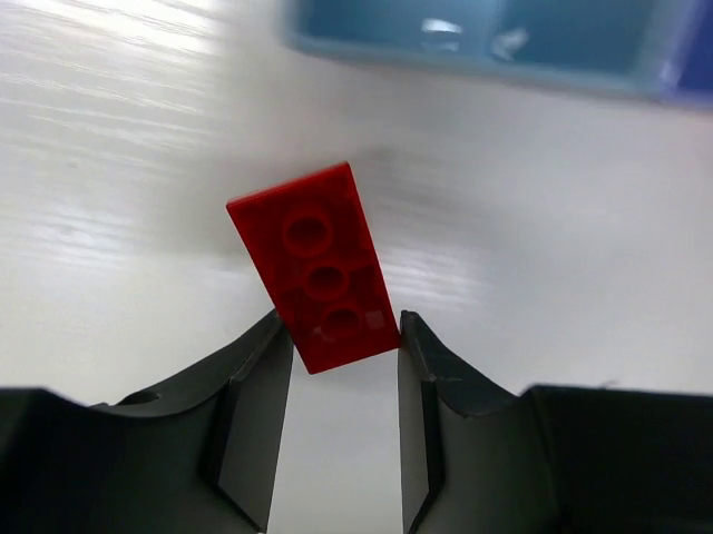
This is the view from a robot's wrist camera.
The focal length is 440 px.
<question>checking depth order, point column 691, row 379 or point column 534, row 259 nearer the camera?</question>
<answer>It's point column 534, row 259.</answer>
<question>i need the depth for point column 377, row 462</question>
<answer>Estimated at 238 mm.</answer>
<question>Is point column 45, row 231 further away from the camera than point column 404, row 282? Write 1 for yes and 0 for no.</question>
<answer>0</answer>
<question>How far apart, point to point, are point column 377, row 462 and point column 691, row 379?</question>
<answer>Roughly 192 mm in a straight line.</answer>
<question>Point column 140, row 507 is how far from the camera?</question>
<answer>That's 57 mm.</answer>
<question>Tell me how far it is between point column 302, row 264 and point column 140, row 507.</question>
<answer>approx 74 mm</answer>
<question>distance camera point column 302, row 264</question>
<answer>Depth: 122 mm.</answer>
